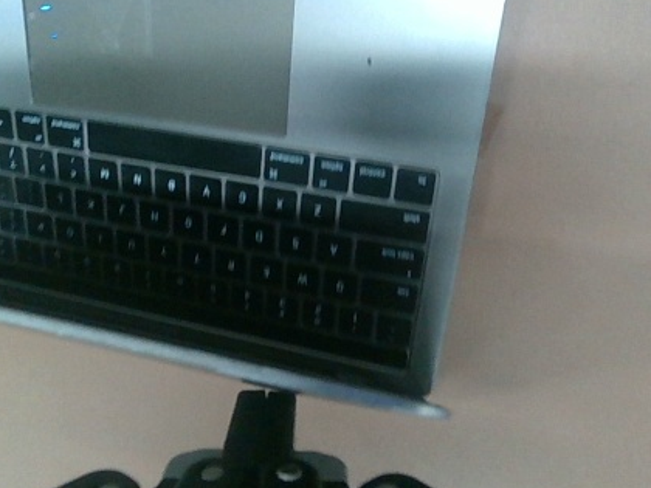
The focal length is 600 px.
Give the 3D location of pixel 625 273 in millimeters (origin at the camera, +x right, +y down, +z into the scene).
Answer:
(132, 13, 267)

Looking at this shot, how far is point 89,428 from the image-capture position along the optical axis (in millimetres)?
389

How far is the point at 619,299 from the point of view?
0.273 m

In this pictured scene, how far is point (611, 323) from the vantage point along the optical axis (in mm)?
278

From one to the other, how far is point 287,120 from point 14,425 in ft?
0.978

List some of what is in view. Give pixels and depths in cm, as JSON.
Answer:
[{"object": "keyboard", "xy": [183, 240], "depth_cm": 30.6}]

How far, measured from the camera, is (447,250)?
0.901 feet

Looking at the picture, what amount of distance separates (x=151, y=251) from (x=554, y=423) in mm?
222

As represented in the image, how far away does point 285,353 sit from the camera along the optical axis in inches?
12.46

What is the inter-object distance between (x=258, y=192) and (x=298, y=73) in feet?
0.197

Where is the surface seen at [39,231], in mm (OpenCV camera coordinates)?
(-159, -7, 327)

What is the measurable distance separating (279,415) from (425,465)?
0.706ft

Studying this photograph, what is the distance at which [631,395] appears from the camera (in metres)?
0.290

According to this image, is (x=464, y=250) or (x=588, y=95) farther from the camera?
(x=464, y=250)

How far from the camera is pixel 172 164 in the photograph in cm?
29.1

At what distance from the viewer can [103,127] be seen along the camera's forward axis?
292 mm

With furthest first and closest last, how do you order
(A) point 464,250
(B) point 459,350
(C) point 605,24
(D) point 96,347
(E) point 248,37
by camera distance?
(D) point 96,347
(B) point 459,350
(A) point 464,250
(E) point 248,37
(C) point 605,24

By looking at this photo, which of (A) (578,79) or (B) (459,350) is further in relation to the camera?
(B) (459,350)
